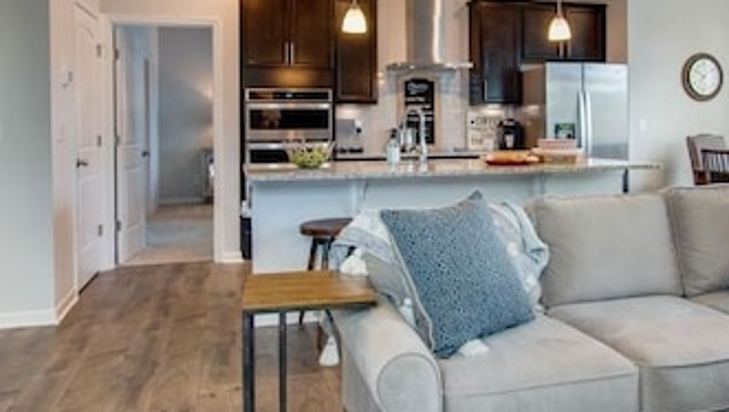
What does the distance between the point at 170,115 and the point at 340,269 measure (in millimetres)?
9812

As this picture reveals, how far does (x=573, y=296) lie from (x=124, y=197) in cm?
505

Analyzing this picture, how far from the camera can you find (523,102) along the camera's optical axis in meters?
7.28

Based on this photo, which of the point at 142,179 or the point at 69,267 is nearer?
the point at 69,267

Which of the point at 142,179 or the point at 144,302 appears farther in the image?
the point at 142,179

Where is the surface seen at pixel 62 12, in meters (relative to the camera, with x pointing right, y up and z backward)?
(-1.88, 1.22, -4.97)

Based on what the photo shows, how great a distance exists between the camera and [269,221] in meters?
4.36

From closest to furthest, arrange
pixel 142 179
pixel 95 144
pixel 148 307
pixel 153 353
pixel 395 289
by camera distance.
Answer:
pixel 395 289 < pixel 153 353 < pixel 148 307 < pixel 95 144 < pixel 142 179

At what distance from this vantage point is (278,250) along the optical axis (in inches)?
173

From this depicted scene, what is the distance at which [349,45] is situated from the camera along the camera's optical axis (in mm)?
6897

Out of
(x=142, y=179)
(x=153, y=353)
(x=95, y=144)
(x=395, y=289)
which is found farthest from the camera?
(x=142, y=179)

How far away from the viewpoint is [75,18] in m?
5.45

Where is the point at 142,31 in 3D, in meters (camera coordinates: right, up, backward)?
(-2.29, 1.81, -8.14)

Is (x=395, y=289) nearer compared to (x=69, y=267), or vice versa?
(x=395, y=289)

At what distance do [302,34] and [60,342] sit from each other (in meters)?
3.40

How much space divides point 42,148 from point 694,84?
5.93 metres

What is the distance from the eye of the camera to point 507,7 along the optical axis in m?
7.18

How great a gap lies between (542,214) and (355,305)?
955 mm

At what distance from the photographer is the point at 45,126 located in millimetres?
4633

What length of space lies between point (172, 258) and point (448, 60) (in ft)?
10.3

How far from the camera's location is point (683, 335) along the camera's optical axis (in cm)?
219

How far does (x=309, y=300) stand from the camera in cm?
214

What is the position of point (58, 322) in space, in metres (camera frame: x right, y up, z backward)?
(-1.79, -0.69, -4.68)
